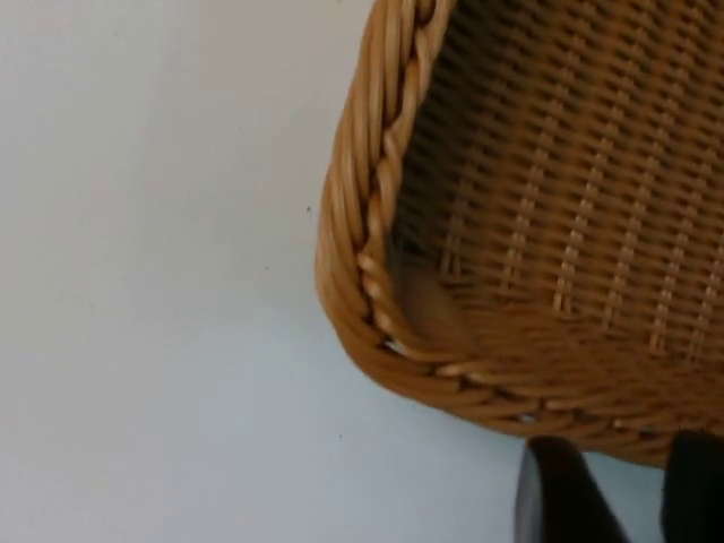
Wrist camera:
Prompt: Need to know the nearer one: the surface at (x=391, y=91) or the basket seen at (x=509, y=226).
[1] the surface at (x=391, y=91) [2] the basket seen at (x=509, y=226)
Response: [1] the surface at (x=391, y=91)

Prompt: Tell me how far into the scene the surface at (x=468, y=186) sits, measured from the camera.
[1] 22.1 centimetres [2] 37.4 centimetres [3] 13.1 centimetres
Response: [1] 22.1 centimetres

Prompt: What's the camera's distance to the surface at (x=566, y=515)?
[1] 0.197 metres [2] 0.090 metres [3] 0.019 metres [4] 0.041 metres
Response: [2] 0.090 metres

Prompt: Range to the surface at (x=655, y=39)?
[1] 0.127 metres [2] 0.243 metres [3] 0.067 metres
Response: [2] 0.243 metres

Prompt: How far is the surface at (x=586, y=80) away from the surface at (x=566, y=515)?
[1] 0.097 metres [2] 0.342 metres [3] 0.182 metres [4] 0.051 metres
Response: [3] 0.182 metres

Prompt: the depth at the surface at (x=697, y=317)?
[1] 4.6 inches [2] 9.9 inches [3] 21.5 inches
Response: [2] 9.9 inches

